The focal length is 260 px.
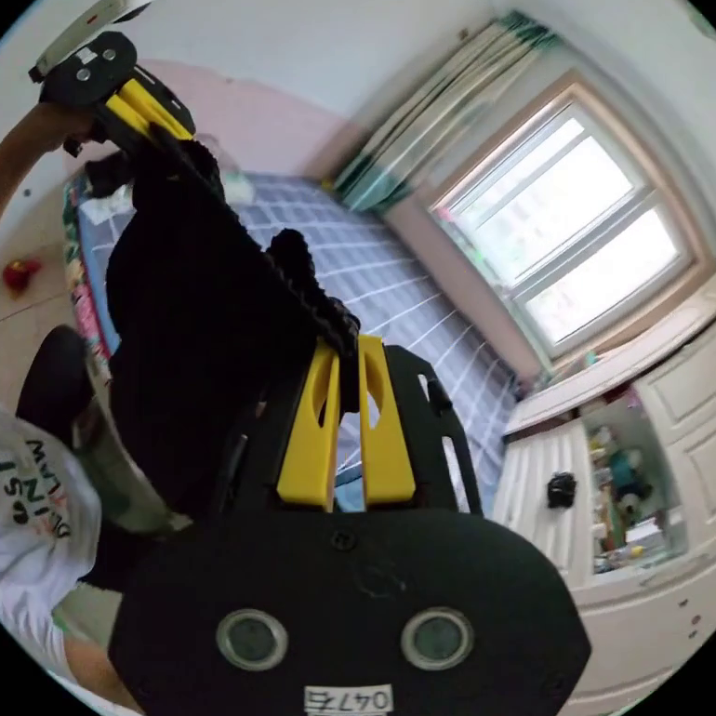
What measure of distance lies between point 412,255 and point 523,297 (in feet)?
3.08

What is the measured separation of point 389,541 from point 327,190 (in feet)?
7.03

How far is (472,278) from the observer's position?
5.770 ft

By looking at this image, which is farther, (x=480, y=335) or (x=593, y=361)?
(x=480, y=335)

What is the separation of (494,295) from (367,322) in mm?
1072

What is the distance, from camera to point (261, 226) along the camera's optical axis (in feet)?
3.77

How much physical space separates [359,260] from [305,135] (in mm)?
921

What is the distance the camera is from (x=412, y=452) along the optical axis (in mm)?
70

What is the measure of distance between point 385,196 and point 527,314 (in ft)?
4.69

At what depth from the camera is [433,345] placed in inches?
60.81

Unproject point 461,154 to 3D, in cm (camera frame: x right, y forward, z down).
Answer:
(72.9, 139.6, -141.1)

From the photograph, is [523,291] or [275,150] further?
[523,291]

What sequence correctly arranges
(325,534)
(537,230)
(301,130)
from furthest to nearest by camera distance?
(537,230)
(301,130)
(325,534)

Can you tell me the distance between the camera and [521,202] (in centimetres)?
152.5

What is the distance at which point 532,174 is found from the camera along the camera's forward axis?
1373mm

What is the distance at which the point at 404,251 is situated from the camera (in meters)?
1.91

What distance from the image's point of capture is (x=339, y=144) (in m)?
1.48

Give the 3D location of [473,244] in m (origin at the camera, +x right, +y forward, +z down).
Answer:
(0.899, 1.778, -0.871)

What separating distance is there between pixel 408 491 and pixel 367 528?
0.65 inches

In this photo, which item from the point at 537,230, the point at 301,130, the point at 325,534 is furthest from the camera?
the point at 537,230

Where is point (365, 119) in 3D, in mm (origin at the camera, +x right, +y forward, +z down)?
(48, 1360, -1666)

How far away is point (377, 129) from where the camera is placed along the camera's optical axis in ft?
4.89

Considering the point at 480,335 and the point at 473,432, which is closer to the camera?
the point at 473,432
